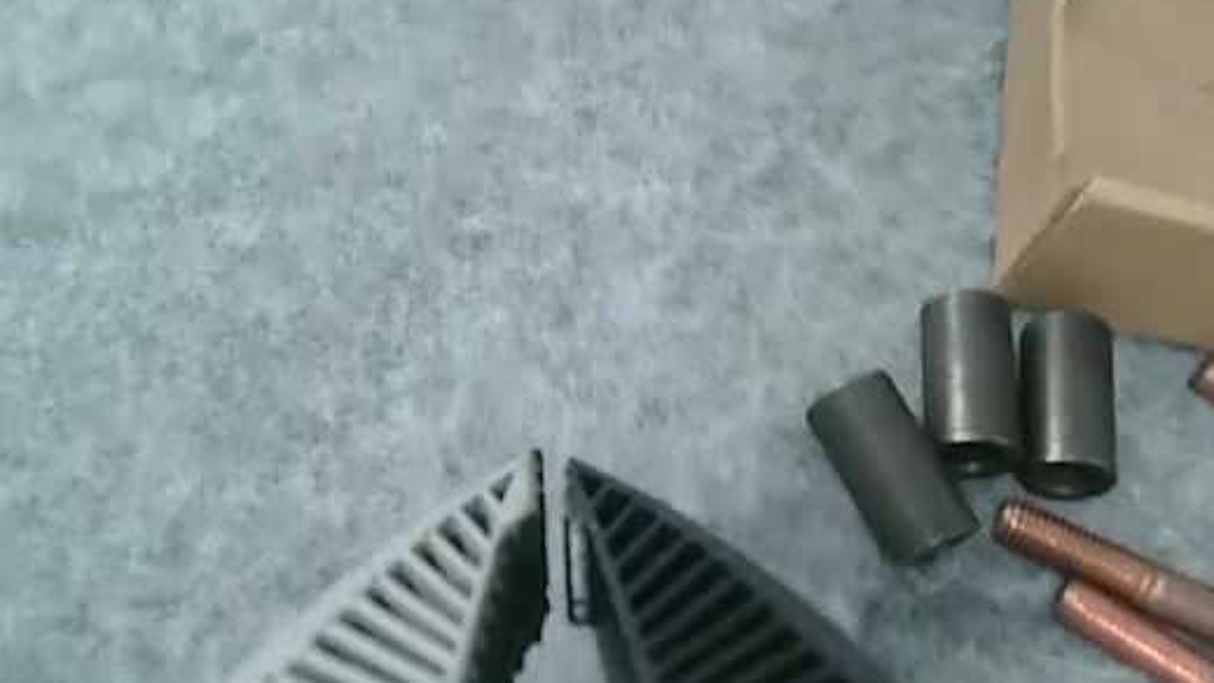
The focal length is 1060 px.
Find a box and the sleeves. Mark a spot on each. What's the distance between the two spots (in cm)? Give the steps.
Box: at (1140, 249), depth ≈ 19.3 cm
Sleeves: at (969, 384), depth ≈ 18.9 cm
Offset in the image plane ≈ 4.0 cm
Depth offset = 19.3 - 18.9 = 0.4 cm
Distance = √(offset in the image plane² + depth offset²) = √(4.0² + 0.4²) = 4.0 cm
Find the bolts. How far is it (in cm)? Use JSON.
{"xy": [1163, 602], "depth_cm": 18.1}
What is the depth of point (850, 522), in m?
0.192
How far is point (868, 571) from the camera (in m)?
0.189
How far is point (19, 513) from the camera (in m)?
0.174
